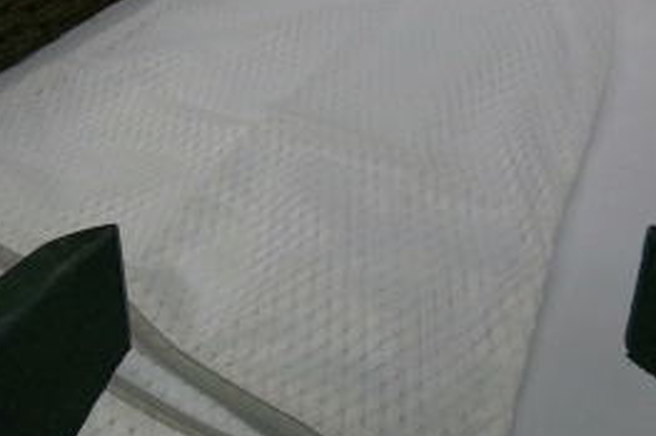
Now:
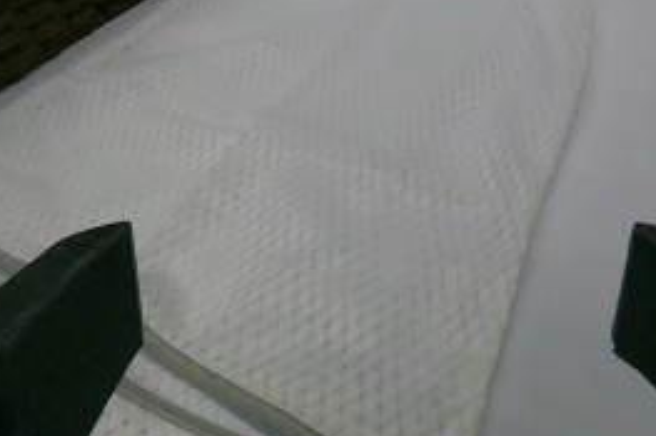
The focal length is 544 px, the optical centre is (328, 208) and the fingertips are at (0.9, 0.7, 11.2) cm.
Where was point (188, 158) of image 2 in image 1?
[195, 150]
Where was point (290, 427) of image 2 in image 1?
out of view
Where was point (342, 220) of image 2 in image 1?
[359, 220]
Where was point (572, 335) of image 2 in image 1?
[599, 345]
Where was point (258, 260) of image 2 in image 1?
[271, 260]
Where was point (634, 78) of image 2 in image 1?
out of view
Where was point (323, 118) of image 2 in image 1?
[336, 112]
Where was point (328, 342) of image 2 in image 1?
[346, 349]
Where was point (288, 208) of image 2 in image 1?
[301, 205]
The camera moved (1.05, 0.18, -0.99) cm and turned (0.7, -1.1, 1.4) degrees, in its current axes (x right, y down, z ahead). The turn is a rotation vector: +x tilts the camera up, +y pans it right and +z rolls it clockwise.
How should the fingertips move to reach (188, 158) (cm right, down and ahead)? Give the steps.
Match in image 1: (195, 150)
Lens distortion: small
With the camera's turn undone = (195, 150) rotated by (-0.7, 1.1, -1.4) degrees = (205, 160)
Shift in x = 205 - 188 = 17 px
Pixels from centre = 205 - 328 = -123 px
Depth = (focal length * move right - pixels from centre * move ahead) / shift = (544 * 1.05 - (-123) * (-0.99)) / 17 = (571.2 - 121.77) / 17 = 449.43 / 17 = 26.4 cm
Right of the camera = (x - centre x) * depth / focal length = (188 - 328) * 26.4 / 544 = -6.8 cm
Down from the camera = (y - centre y) * depth / focal length = (158 - 208) * 26.4 / 544 = -2.4 cm
Offset = (right, down, depth) - fingertips = (-6.8, -2.4, 26.4) - (0.9, 0.7, 11.2) = (-7.7, -3.1, 15.2) cm
Between the fingers? no
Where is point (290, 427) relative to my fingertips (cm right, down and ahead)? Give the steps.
Match in image 1: out of view, so can't triangulate
Depth by eye ~ 16.7 cm
Right of the camera = (x - centre x) * depth / focal length = (290 - 328) * 16.7 / 544 = -1.2 cm
Down from the camera = (y - centre y) * depth / focal length = (427 - 208) * 16.7 / 544 = 6.7 cm
Offset = (right, down, depth) - fingertips = (-1.2, 6.7, 16.7) - (0.9, 0.7, 11.2) = (-2.1, 6.0, 5.5) cm
Between the fingers? no
